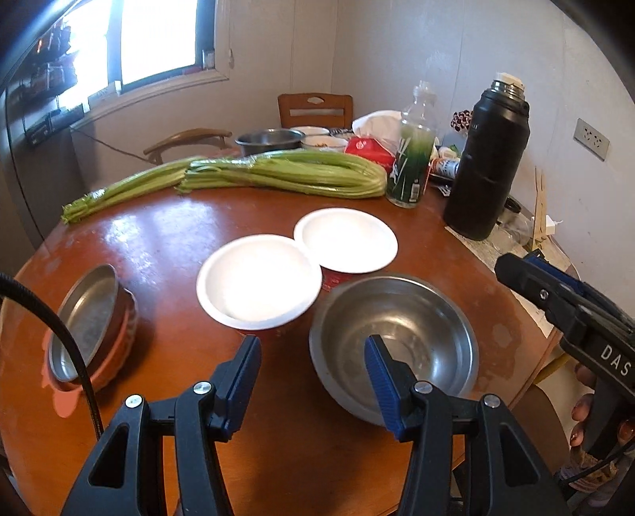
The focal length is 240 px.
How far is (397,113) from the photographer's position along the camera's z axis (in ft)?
1.283

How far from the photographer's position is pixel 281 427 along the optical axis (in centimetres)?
16.6

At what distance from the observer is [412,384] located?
7.8cm

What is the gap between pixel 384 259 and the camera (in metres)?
0.230

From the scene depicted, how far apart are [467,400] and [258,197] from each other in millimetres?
413

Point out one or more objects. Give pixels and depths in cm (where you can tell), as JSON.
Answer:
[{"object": "steel plate", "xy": [87, 318]}, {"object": "steel bowl", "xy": [394, 345], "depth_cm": 22.0}, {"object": "green bottle", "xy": [410, 159], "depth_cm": 34.3}, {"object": "round wooden table", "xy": [167, 234], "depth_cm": 32.6}, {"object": "black thermos", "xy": [485, 159], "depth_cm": 26.7}, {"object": "pink plate", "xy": [66, 401]}]

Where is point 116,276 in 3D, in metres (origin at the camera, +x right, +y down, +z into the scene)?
(-0.189, -0.001, 0.174)

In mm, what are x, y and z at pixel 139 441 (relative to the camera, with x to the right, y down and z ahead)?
(-51, 48, 44)

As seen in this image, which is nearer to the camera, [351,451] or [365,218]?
[351,451]

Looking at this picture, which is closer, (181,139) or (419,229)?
(419,229)

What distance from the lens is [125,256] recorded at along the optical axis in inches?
11.35

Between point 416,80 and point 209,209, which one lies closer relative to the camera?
point 209,209

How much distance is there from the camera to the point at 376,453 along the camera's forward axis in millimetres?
151

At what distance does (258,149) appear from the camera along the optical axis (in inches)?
18.23

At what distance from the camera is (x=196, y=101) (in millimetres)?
908

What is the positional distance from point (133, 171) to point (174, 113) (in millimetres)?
391

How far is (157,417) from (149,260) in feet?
0.973

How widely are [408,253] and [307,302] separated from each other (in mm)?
198
